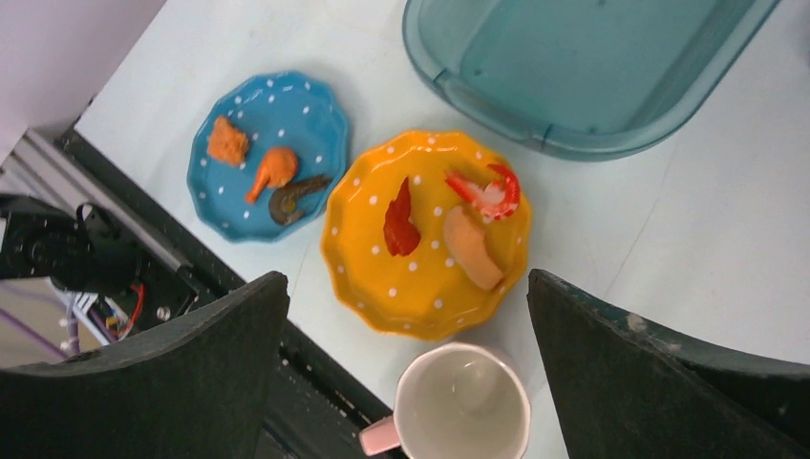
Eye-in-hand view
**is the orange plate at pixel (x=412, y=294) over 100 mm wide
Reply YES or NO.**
YES

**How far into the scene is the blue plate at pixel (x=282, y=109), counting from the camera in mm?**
In camera coordinates, the blue plate at pixel (x=282, y=109) has a depth of 463 mm.

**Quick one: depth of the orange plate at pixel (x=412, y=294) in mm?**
The estimated depth of the orange plate at pixel (x=412, y=294) from the camera is 376 mm.

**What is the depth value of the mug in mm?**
From the viewpoint of this photo, the mug is 338 mm away.

